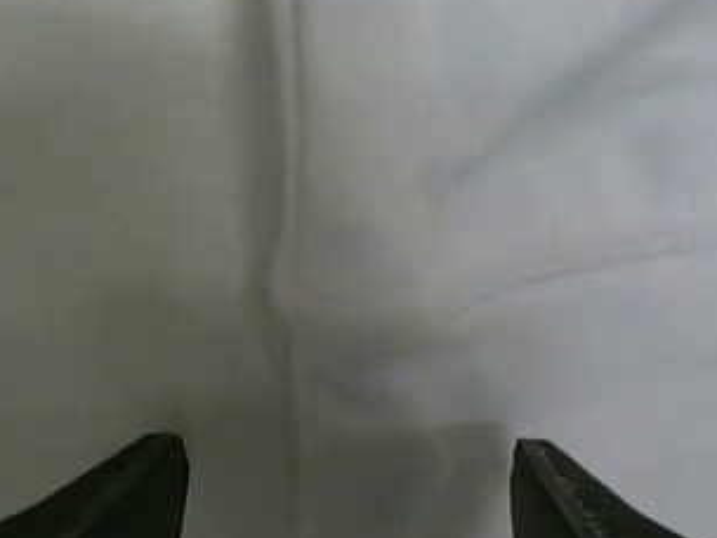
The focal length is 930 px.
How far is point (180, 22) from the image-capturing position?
0.127 metres

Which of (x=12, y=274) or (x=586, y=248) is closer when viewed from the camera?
(x=12, y=274)

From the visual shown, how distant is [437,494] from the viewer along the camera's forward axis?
6.57 inches

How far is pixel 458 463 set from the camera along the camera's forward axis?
0.165m

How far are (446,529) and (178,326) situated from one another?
0.066 meters

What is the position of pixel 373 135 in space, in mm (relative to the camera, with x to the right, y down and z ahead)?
(2, -19, 139)

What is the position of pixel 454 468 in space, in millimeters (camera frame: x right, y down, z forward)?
(17, 36, 166)

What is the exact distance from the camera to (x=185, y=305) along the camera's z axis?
0.141 metres

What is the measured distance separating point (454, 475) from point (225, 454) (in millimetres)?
42

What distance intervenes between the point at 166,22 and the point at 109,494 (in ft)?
0.204

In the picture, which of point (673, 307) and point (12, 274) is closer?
point (12, 274)

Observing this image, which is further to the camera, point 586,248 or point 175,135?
point 586,248

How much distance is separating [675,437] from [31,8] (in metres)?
0.134

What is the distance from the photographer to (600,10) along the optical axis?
0.464 feet

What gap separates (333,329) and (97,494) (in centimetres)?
4.9

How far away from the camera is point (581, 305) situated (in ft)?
0.524

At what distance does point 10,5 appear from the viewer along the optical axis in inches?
4.76

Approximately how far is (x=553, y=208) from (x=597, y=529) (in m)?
0.066

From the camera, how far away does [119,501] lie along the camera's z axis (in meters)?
0.115

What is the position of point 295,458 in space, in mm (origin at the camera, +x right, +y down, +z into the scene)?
(-11, 32, 156)

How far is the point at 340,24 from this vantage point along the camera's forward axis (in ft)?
0.434
